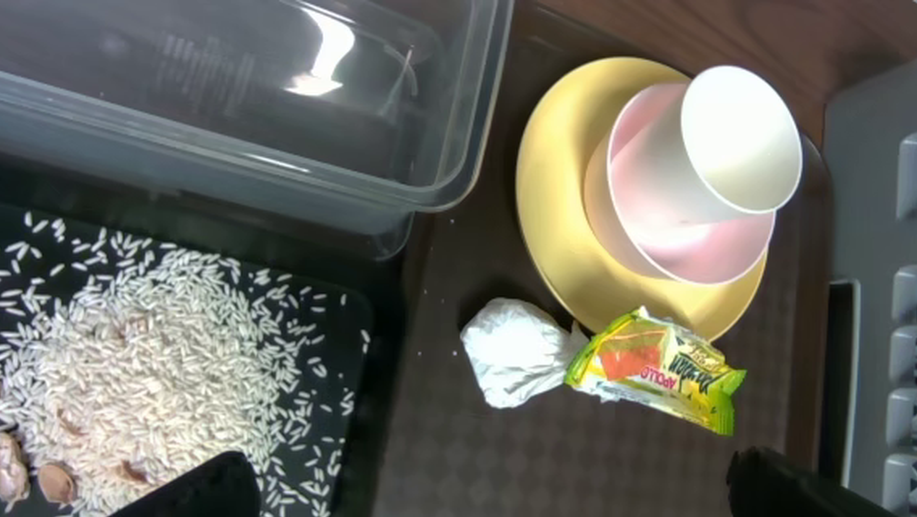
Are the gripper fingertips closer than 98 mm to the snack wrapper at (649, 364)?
no

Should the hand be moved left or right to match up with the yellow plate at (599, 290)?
Looks like right.

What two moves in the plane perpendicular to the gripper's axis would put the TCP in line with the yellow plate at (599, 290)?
It's 66 mm right and 66 mm down.

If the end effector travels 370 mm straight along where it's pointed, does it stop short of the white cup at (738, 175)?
no

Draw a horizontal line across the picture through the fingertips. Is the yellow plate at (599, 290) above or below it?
The yellow plate at (599, 290) appears above the fingertips in the picture.

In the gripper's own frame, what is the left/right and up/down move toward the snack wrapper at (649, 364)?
Move 89 mm right and 91 mm down.

